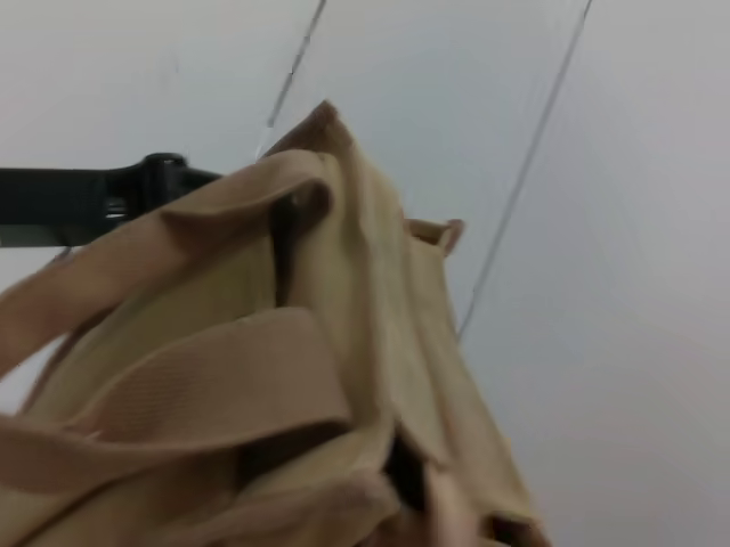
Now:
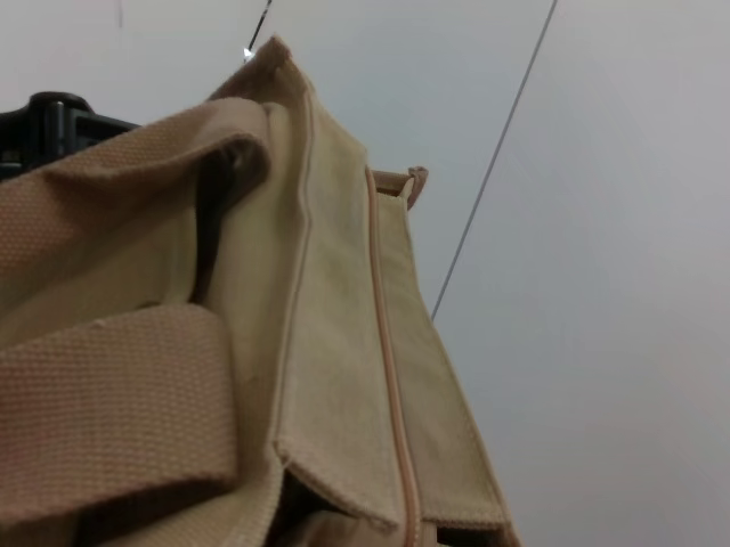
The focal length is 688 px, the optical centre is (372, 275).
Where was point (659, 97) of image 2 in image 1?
[660, 146]
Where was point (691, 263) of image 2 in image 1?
[693, 298]
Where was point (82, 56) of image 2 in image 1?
[127, 110]
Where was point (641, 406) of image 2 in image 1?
[651, 430]
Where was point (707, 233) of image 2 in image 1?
[707, 270]
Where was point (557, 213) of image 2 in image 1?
[568, 252]
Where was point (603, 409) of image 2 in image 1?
[616, 434]
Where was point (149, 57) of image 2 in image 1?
[187, 110]
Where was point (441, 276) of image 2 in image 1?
[461, 310]
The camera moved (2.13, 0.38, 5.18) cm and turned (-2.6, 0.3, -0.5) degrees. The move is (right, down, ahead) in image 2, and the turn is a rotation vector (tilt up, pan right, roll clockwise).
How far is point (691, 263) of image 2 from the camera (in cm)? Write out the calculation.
Same point in image 1: (693, 298)
Lens distortion: small
Without the rotation = (693, 298) rotated by (2.6, -0.3, 0.5) degrees = (688, 270)
Shift in y = 270 - 263 = 7 px, too small to triangulate
Estimated depth ~ 55.7 cm
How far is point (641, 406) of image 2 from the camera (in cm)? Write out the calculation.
Same point in image 1: (651, 430)
Lens distortion: small
Without the rotation = (651, 430) rotated by (2.6, -0.3, 0.5) degrees = (643, 400)
Shift in y = 400 - 406 = -6 px, too small to triangulate
Estimated depth ~ 54.7 cm
